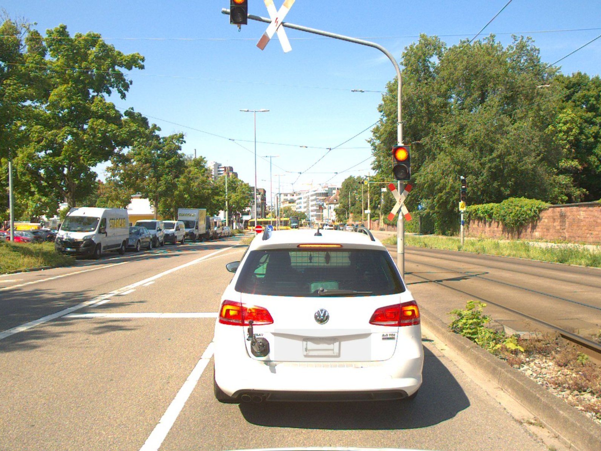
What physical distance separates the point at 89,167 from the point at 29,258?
1058 cm

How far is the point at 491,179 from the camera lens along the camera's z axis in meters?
51.9

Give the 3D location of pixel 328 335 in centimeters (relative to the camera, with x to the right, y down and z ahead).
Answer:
(20, 75, 433)

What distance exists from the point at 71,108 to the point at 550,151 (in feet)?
142

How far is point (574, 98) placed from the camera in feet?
260

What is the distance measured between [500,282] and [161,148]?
45619 millimetres

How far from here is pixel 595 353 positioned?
23.0ft

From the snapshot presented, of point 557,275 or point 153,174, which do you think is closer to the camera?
point 557,275

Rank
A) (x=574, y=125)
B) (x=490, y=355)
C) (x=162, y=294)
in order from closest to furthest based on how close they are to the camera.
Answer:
1. (x=490, y=355)
2. (x=162, y=294)
3. (x=574, y=125)

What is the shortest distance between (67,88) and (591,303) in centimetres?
2861

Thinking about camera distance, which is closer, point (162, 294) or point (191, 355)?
point (191, 355)

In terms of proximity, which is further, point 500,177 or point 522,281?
point 500,177

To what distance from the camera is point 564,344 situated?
283 inches

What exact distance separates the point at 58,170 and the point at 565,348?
3095 cm

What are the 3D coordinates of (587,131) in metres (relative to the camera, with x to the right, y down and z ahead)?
(36.69, -11.44, 77.06)

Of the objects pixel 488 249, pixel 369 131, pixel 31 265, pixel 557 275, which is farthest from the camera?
pixel 369 131

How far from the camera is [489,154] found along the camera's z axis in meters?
50.8

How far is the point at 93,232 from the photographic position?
30.1 meters

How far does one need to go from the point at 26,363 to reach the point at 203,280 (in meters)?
9.74

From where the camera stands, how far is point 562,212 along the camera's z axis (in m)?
32.8

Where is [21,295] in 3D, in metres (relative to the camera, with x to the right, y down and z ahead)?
(-6.23, 1.49, 13.60)

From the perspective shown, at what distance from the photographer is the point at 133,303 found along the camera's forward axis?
461 inches

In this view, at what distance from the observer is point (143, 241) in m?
38.6
